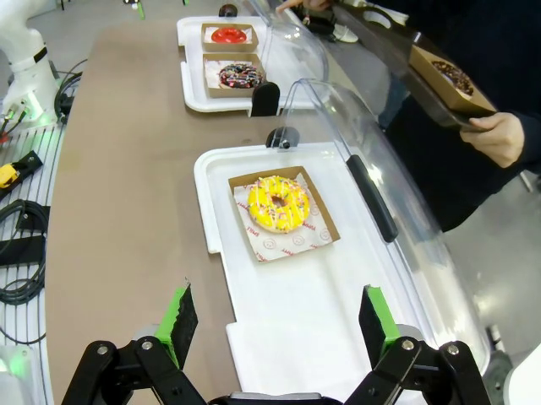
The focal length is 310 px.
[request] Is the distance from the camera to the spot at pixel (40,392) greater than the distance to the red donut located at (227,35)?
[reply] No.
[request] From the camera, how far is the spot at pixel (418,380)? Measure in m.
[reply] 0.084 m.
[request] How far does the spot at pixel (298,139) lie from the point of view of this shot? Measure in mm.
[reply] 505 mm.
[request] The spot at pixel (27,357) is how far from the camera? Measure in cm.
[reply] 37.9 cm.
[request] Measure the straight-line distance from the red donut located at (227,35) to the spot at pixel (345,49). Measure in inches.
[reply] 98.6 in.
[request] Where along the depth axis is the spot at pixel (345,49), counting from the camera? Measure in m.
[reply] 2.750 m.
